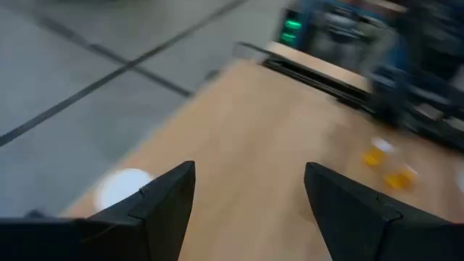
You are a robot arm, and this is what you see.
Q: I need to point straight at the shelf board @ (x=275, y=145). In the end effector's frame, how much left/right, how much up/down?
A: 8.4 centimetres to the right, 15.3 centimetres down.
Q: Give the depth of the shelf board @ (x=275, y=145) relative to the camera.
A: ~53.2 centimetres.
